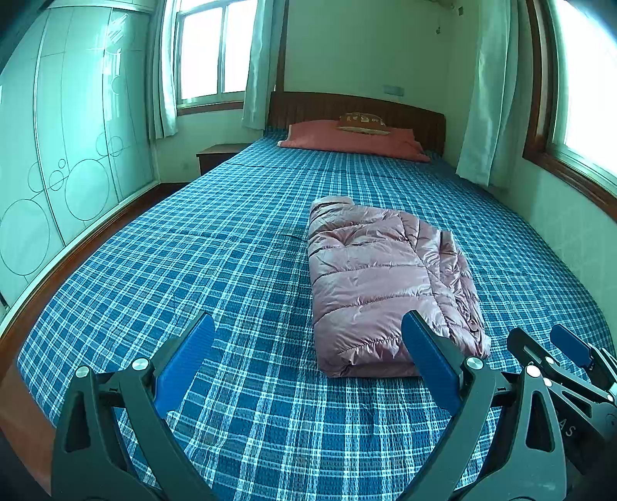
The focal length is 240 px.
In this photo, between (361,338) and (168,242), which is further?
(168,242)

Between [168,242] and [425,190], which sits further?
[425,190]

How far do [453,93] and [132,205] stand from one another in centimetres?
331.9

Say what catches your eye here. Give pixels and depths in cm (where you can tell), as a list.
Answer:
- dark wooden headboard (328, 108): 179.1 cm
- frosted wardrobe (77, 154)
- bed (193, 251): 46.3 cm
- small brown cushion (363, 122): 153.1 cm
- reddish pillow (355, 141): 145.5 cm
- pink puffer jacket (386, 281): 30.4 cm

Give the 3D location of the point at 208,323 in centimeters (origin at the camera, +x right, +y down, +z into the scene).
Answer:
(-4.9, 3.5, 10.6)

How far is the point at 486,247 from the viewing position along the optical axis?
0.541 metres

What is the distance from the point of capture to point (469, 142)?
0.837 metres

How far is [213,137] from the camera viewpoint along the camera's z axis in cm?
220.5

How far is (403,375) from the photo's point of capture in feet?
0.831

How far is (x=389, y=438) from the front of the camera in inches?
7.64

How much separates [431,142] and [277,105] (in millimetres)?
1423

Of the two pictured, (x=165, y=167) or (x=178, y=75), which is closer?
(x=178, y=75)

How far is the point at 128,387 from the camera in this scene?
52mm

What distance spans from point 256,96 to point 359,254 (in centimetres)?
201.4

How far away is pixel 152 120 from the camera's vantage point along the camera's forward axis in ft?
6.358

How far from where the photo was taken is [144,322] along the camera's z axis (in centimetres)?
29.9

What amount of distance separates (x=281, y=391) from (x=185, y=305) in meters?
0.207

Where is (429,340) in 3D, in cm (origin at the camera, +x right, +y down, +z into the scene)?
(5.1, 3.7, 8.6)
